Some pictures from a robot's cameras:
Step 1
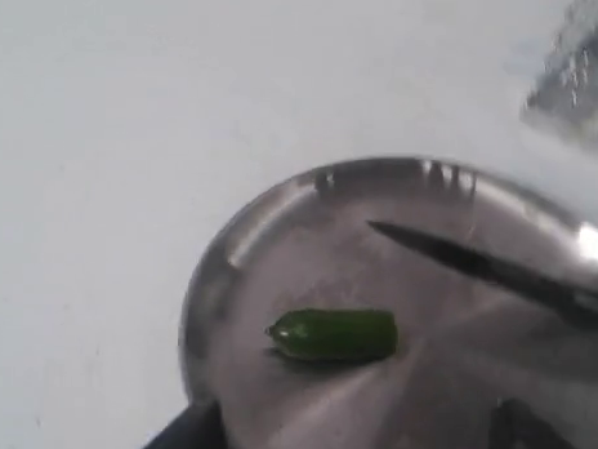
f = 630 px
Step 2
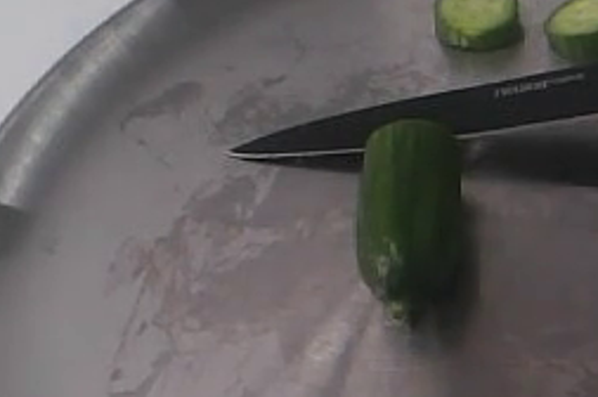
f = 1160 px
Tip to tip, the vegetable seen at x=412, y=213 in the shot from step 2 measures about 5cm.
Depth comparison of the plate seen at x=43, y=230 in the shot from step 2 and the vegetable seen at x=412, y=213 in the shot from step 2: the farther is the plate.
